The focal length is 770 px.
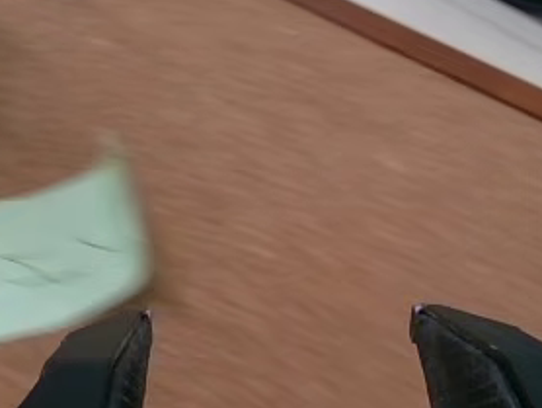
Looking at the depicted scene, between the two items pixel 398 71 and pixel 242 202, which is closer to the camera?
pixel 242 202

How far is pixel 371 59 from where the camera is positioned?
0.309m

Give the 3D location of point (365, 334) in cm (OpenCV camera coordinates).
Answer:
(2.5, 3.5, 20.6)

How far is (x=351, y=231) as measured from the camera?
0.772ft

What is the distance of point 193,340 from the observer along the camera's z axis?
0.646 feet

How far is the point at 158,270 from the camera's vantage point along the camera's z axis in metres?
0.214

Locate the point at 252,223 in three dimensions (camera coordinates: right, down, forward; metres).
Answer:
(-0.006, 0.006, 0.232)

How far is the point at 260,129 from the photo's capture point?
26.6 cm

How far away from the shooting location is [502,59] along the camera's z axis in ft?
1.146

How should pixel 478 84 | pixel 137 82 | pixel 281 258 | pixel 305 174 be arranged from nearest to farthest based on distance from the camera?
pixel 281 258 < pixel 305 174 < pixel 137 82 < pixel 478 84

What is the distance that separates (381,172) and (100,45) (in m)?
0.118

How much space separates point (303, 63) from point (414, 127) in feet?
0.169

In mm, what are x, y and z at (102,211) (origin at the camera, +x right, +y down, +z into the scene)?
(-50, 2, 227)

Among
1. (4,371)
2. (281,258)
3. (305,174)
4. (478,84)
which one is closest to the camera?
(4,371)

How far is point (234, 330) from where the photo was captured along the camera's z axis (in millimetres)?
201

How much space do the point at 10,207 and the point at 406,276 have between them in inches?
4.63

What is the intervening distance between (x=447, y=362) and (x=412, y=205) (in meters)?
0.159

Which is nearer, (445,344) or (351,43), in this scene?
(445,344)

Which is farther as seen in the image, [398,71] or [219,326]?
[398,71]

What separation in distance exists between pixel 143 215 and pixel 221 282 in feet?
0.111

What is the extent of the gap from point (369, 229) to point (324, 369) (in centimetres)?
5.6

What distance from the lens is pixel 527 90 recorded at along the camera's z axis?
305mm

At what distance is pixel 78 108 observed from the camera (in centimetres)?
26.2
